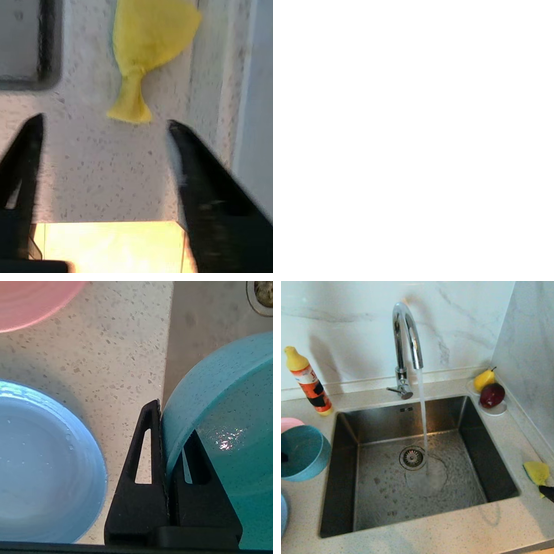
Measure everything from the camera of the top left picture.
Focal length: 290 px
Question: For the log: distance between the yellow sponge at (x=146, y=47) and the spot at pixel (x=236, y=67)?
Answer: About 0.061 meters.

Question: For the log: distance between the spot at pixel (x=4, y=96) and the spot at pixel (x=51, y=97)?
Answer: About 0.035 meters.

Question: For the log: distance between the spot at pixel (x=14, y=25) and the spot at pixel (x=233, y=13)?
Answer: About 0.298 meters.

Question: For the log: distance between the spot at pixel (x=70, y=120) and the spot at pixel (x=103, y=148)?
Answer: About 0.035 meters.

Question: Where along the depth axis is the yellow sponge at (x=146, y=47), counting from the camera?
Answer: About 0.209 meters.

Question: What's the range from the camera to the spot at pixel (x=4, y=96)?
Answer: About 0.200 meters.

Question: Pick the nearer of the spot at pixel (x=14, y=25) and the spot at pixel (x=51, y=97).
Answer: The spot at pixel (x=51, y=97).

